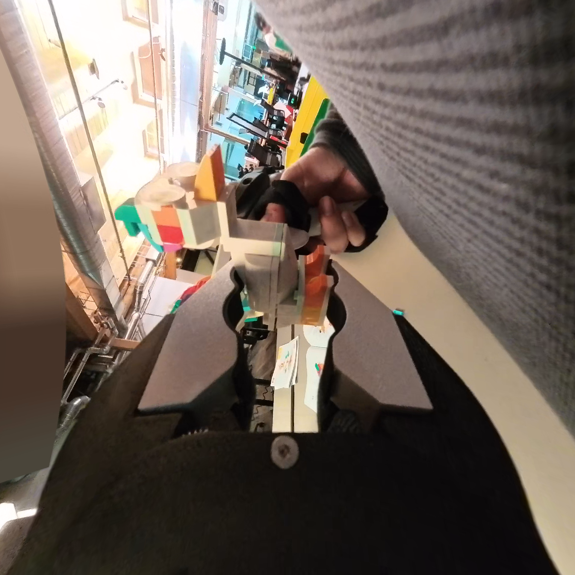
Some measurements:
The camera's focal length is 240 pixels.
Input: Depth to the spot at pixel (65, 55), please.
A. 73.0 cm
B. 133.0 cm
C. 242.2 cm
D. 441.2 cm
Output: C. 242.2 cm
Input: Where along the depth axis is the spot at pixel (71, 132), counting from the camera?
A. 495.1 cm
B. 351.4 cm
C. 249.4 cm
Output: B. 351.4 cm
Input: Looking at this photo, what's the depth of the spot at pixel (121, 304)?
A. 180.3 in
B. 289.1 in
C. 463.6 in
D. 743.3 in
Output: A. 180.3 in
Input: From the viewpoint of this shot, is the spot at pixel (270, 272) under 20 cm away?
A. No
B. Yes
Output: B. Yes
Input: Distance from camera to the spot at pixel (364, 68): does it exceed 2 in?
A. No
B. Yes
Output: B. Yes
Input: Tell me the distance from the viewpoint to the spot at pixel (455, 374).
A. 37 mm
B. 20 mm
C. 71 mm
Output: C. 71 mm
